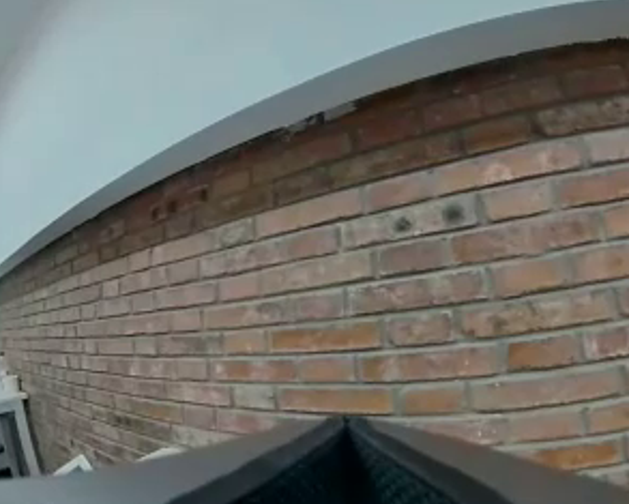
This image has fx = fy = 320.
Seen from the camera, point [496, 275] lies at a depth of 45.2 centimeters.
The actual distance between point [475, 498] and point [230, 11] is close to 79.4 centimeters.
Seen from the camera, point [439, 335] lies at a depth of 48.7 centimeters.
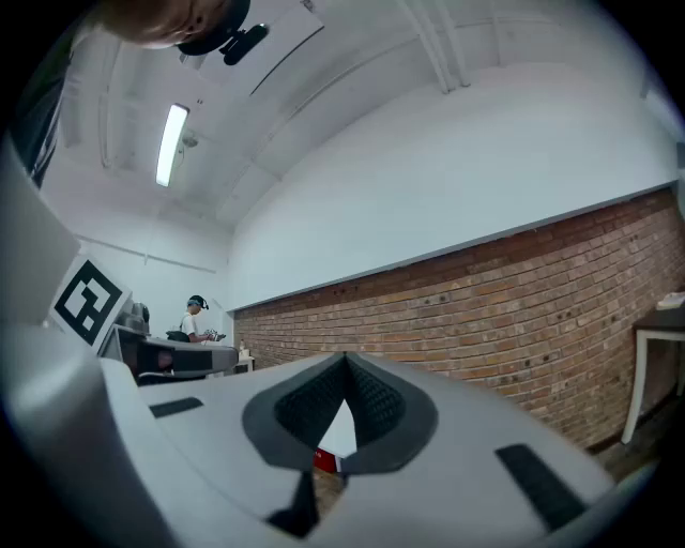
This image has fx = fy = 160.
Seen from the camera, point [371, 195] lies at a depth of 105.5 centimeters.
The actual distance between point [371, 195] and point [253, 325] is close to 214.5 centimeters.
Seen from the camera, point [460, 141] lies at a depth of 72.5 centimeters.
